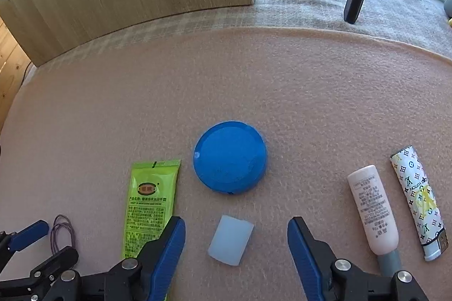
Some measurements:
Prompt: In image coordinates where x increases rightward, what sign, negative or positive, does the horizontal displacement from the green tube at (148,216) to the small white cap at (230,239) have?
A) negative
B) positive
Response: B)

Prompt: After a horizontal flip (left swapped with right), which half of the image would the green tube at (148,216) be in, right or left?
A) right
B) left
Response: A)

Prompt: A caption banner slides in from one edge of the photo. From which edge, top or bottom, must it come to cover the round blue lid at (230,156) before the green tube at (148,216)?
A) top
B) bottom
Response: A)

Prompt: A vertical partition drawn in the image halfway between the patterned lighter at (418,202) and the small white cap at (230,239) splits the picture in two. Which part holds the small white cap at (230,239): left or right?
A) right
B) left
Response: B)

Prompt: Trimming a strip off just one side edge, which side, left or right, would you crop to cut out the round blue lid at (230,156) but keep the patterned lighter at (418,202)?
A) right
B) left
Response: B)

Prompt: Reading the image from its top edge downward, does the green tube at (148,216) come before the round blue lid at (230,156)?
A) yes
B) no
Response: B)

